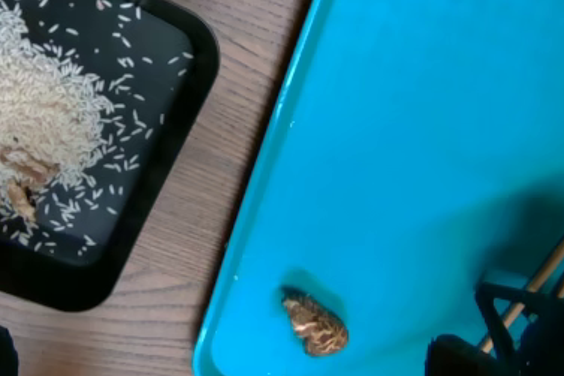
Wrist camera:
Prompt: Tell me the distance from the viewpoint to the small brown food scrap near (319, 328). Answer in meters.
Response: Approximately 0.331m

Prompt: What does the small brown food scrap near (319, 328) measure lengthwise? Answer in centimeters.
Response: Approximately 4.9cm

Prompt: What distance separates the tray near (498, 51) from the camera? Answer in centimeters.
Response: Approximately 31.6cm

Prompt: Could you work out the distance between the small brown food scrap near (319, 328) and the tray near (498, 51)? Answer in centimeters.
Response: Approximately 21.9cm

